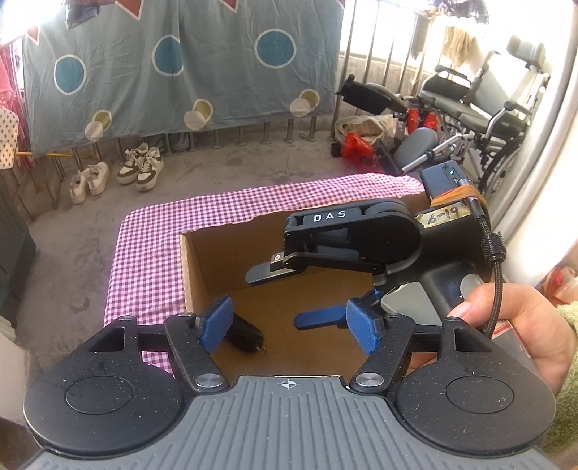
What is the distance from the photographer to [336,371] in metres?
0.248

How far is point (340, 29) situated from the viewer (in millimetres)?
1053

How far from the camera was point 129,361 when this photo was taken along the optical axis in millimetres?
62

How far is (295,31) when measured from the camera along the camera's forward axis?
1.020 metres

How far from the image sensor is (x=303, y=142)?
4.976 feet

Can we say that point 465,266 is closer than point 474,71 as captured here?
Yes

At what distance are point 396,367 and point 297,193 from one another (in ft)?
1.279

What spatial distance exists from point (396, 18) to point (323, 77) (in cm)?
61.2

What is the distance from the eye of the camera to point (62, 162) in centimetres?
109.0

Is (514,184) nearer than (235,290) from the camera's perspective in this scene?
No

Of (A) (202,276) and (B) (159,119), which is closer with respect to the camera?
(A) (202,276)

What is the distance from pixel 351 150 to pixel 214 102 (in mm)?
720

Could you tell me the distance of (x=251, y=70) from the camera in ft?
3.665

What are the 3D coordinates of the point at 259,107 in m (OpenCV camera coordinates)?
(-0.159, -0.674, 1.281)

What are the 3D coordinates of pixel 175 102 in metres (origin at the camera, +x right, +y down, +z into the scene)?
(-0.554, -0.662, 1.113)

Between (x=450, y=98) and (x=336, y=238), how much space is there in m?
1.479

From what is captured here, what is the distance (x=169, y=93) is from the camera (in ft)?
3.503

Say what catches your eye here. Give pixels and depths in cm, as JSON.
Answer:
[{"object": "open cardboard box", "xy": [188, 275], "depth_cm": 19.5}, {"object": "brown cardboard box", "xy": [217, 260], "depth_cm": 26.6}, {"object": "checked cloth", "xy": [152, 253], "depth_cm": 33.4}]
